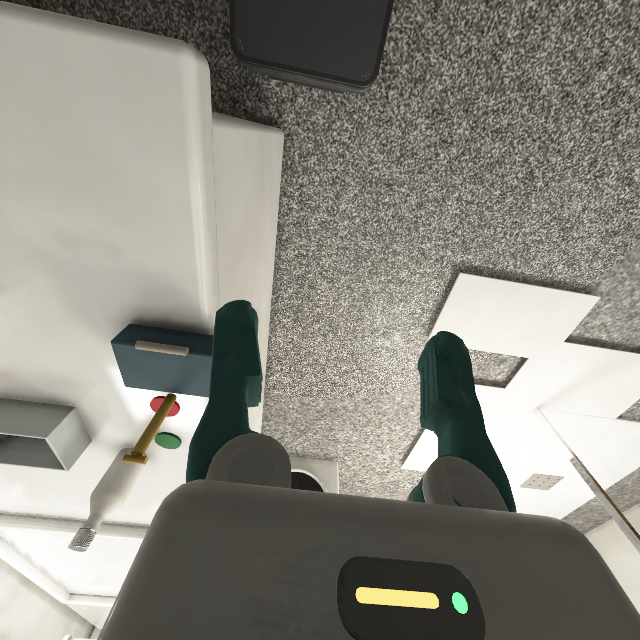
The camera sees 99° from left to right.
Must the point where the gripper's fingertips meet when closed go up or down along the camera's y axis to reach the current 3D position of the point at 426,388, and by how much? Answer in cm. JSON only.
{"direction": "down", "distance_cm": 1.9}

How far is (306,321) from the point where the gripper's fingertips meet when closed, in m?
1.369

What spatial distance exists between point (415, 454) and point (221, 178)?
2245 millimetres

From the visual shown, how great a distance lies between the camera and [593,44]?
2.877 feet

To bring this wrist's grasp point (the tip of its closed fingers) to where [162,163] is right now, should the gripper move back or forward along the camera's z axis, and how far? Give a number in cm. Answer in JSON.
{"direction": "forward", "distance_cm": 19.3}

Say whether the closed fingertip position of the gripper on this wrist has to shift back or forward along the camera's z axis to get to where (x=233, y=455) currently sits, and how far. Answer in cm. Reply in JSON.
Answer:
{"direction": "back", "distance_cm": 6.1}

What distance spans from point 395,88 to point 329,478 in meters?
2.328

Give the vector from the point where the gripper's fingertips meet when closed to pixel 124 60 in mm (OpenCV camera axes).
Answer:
(-201, -261, 145)

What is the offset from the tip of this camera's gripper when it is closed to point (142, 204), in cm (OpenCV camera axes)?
(-23.1, -15.1, 21.8)

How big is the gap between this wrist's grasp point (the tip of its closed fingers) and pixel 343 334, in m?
1.416

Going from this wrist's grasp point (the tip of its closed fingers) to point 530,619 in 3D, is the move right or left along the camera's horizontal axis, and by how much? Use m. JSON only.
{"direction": "right", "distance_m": 0.018}

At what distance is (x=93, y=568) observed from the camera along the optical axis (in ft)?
3.704

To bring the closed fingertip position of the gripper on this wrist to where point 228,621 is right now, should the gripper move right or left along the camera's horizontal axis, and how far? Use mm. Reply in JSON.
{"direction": "left", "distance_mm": 20}

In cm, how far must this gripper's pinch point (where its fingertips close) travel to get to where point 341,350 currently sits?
148.7

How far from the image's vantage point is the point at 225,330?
0.099 metres

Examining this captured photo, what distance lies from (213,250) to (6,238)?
0.268m

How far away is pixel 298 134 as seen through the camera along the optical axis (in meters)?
1.026

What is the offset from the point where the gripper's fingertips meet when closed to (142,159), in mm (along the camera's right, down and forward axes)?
(-213, -191, 191)

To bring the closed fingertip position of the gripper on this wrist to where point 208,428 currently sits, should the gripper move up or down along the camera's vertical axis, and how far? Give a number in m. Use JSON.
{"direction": "down", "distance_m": 0.020}

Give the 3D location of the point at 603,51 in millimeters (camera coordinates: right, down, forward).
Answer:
(919, -870, 885)
